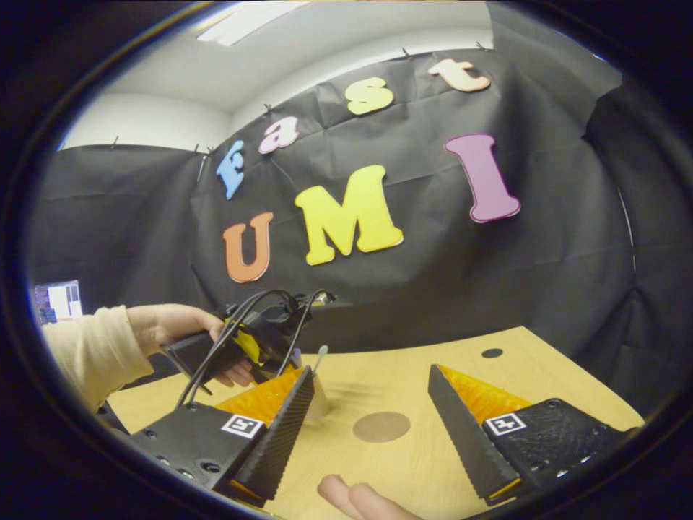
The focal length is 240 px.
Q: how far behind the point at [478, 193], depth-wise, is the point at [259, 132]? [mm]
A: 514 mm
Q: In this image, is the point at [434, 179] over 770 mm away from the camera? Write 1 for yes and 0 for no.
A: 0
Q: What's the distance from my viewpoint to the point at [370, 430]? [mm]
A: 295 mm
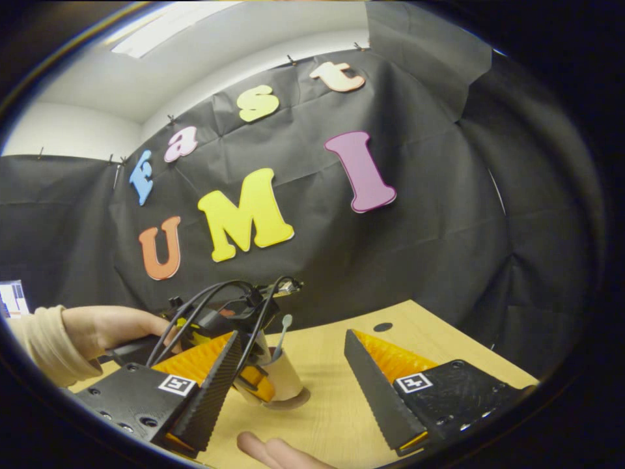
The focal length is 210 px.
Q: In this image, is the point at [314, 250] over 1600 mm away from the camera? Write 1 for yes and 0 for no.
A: 0
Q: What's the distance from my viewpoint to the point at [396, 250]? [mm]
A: 613 mm
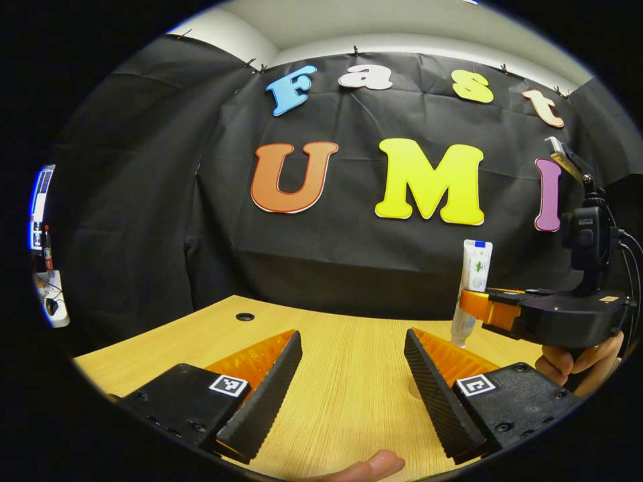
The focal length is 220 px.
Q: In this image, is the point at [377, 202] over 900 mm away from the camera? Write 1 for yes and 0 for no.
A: 0
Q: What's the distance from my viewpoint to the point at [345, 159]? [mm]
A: 634 mm
